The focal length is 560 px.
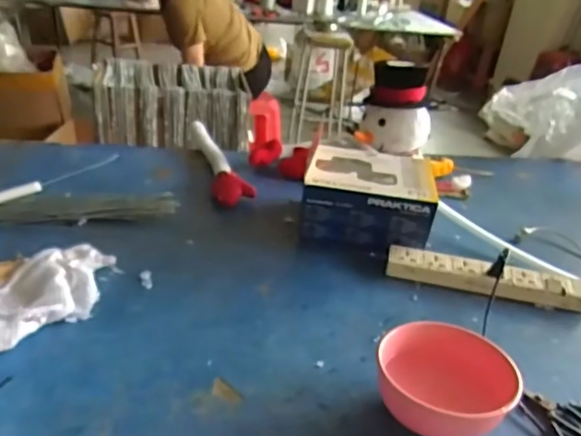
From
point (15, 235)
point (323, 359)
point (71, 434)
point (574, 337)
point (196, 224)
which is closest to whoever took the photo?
point (71, 434)

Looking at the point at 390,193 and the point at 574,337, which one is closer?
the point at 574,337

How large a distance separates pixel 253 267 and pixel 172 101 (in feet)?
3.380

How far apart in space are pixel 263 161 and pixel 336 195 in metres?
0.294

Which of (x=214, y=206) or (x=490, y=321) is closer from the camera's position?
(x=490, y=321)

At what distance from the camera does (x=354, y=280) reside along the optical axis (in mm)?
849

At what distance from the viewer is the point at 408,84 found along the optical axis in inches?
49.62

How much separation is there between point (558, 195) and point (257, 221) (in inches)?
26.62

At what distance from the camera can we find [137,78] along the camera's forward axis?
1.919 meters

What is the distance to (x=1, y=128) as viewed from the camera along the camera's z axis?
95.29 inches

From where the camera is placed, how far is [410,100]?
1198 mm

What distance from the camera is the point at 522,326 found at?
0.782 meters

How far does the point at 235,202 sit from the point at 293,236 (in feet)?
0.461

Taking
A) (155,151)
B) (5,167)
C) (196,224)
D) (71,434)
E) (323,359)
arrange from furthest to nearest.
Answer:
1. (155,151)
2. (5,167)
3. (196,224)
4. (323,359)
5. (71,434)

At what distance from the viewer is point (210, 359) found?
65.9 cm

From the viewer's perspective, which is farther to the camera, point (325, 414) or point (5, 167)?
point (5, 167)

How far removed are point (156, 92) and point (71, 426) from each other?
1333 millimetres

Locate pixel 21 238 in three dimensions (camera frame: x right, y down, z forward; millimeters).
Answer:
(-413, 34, 863)

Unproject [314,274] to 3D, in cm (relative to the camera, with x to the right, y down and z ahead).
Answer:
(3.7, 8.8, 85.2)

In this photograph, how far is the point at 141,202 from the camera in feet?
3.090

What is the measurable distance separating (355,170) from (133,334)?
469mm

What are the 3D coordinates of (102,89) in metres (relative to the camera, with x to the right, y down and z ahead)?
(-0.551, -0.369, 1.706)

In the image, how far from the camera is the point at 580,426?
0.609 metres
